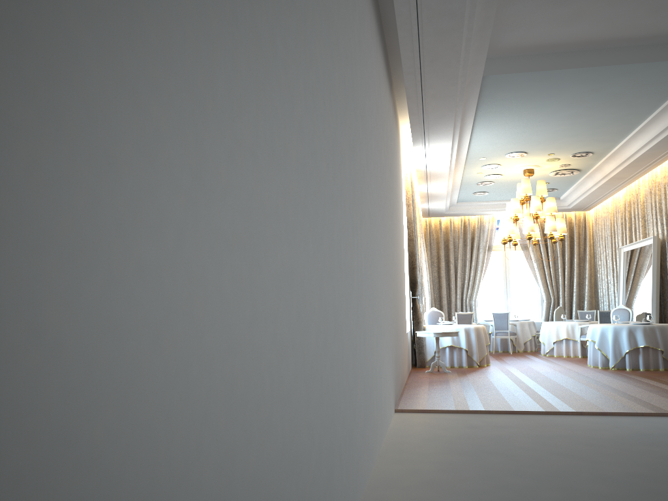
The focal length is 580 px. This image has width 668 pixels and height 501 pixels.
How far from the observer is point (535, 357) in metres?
14.0

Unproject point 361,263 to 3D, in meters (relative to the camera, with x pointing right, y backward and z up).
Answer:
(0.20, -4.13, -0.10)

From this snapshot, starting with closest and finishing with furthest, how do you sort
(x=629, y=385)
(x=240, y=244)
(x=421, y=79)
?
(x=240, y=244)
(x=421, y=79)
(x=629, y=385)

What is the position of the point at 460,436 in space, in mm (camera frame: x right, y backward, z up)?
(1200, -5471, -1761)

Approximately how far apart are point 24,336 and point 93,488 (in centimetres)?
28

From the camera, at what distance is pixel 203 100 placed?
4.31ft

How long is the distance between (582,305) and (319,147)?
54.4ft

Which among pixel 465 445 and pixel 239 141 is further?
pixel 465 445

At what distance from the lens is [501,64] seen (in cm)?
784

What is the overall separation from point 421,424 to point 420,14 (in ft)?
13.7

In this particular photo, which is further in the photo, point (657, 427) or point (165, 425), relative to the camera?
point (657, 427)

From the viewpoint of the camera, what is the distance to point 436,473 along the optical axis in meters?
4.24

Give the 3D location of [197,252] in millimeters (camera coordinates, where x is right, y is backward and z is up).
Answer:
(-296, -1252, -4)

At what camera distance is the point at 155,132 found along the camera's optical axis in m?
1.08

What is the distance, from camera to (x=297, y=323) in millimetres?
2137

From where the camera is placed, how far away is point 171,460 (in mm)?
1098

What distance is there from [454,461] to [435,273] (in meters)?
13.8

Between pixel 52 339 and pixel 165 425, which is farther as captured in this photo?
pixel 165 425

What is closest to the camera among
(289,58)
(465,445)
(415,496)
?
(289,58)

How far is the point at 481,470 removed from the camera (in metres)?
4.30

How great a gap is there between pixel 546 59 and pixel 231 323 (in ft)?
24.7

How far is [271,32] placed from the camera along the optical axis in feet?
6.26

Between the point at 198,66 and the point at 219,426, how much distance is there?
82cm
